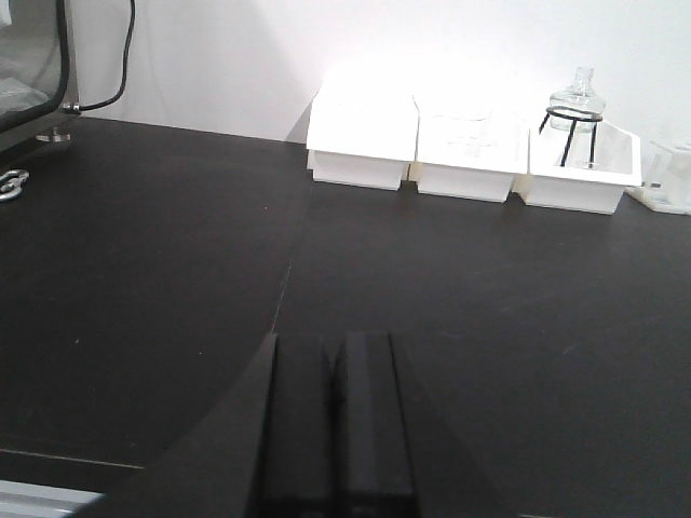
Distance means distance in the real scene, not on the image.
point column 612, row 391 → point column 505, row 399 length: 9.1 centimetres.
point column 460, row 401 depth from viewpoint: 38.1 centimetres.
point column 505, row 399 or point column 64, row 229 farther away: Point column 64, row 229.
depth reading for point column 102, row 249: 53.2 centimetres.
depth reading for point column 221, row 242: 57.4 centimetres.
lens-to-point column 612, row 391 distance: 41.0 centimetres.
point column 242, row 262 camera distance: 53.6 centimetres.
